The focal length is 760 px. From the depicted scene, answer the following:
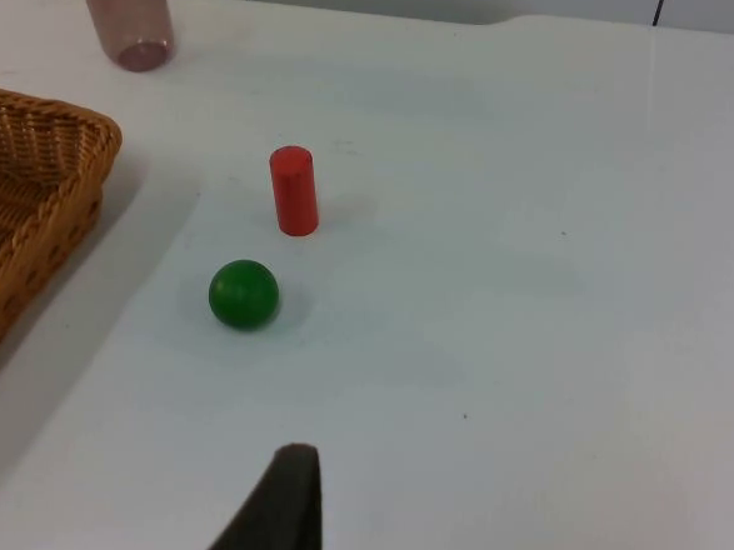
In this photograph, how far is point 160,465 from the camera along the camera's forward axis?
1.406 ft

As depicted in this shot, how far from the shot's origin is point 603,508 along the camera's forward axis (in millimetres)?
408

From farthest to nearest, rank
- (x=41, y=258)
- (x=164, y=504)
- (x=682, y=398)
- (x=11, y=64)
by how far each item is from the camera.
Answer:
(x=11, y=64), (x=41, y=258), (x=682, y=398), (x=164, y=504)

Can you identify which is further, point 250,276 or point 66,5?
point 66,5

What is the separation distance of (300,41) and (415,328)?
352mm

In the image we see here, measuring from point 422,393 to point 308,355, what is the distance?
0.076m

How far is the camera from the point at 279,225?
552 mm

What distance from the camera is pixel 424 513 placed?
0.407 meters

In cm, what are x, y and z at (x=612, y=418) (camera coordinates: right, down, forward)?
(14.2, 8.3, 44.4)

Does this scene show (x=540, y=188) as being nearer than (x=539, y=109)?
Yes

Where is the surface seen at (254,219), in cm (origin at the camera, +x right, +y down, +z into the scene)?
(-8.3, -4.1, 56.1)

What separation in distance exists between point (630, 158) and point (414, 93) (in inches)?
7.33

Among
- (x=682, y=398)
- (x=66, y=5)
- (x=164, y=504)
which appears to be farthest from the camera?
(x=66, y=5)

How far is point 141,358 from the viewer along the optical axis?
1.571 feet

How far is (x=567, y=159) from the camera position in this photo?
59.7 cm

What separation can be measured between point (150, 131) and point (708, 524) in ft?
1.615

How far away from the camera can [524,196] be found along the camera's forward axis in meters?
0.570

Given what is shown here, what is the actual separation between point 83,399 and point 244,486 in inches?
4.69

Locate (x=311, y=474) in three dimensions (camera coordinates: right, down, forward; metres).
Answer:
(-0.008, 0.028, 0.105)

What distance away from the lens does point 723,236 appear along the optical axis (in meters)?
0.539

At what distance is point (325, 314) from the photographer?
1.636ft

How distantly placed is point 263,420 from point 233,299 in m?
0.077

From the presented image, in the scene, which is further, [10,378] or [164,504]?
[10,378]
